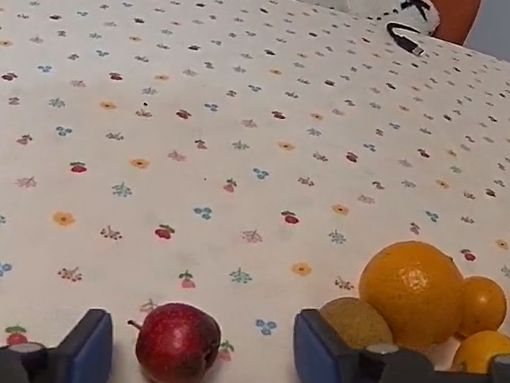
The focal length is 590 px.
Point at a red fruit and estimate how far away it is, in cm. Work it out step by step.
Position in the image: (179, 338)
Endpoints: (151, 379), (201, 310)
Size in the image = √((201 − 151)² + (379 − 310)²) = 85 px
Real size ≈ 2.4 cm
Distance from the camera = focal length × real size ÷ size in the image = 590 × 2.4 ÷ 85 = 16.7 cm
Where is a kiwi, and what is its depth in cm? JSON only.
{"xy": [368, 319], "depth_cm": 17.2}
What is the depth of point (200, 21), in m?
0.399
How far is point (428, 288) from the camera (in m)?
0.178
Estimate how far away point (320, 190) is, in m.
0.264
